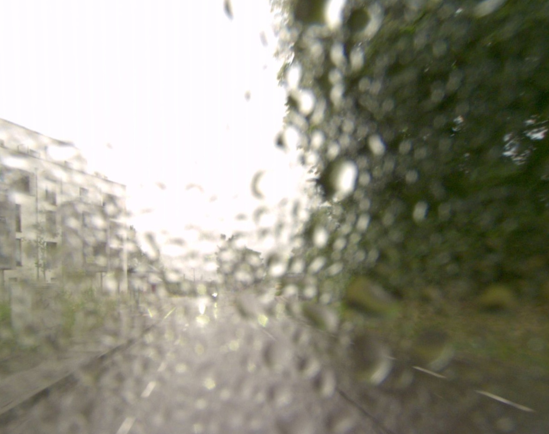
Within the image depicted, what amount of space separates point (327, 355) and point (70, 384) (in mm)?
5807

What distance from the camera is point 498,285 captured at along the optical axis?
12598 millimetres

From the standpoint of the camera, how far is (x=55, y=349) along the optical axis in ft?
34.1

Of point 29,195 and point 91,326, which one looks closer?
point 91,326

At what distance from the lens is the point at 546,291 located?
11.1 metres

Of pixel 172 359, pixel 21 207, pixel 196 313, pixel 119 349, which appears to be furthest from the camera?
pixel 21 207

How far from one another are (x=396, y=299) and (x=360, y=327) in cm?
290

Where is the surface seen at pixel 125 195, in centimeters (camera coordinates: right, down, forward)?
(-1760, -249, 4825)

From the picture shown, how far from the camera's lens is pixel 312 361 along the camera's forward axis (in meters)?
9.06

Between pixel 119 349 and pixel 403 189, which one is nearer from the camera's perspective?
pixel 119 349

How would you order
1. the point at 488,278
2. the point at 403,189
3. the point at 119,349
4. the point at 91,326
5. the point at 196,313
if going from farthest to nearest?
the point at 196,313
the point at 403,189
the point at 91,326
the point at 488,278
the point at 119,349

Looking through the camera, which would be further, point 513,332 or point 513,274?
point 513,274

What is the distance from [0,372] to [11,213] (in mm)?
27684

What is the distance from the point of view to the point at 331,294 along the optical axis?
25976mm

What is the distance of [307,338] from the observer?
1332cm

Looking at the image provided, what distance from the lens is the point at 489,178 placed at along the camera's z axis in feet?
29.5

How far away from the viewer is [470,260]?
39.6 feet

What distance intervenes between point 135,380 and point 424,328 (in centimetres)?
886

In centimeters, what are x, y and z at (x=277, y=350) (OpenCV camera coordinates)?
(3, 339, 1048)

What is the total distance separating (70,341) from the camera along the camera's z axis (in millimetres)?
11385

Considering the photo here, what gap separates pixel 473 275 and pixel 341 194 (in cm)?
675

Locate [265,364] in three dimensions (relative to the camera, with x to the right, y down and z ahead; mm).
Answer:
(-211, 3085, 8567)

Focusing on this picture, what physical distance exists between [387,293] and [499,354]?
343 inches
